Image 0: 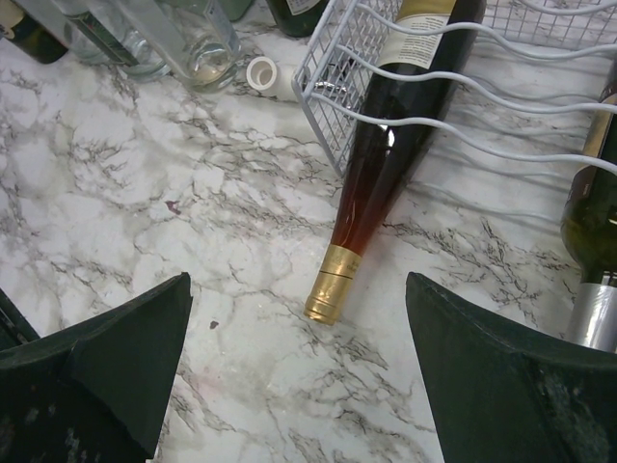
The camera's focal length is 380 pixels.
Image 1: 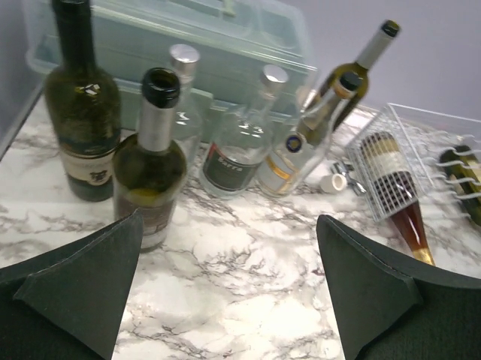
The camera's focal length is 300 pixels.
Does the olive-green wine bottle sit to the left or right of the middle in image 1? Right
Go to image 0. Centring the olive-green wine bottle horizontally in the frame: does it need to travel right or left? Right
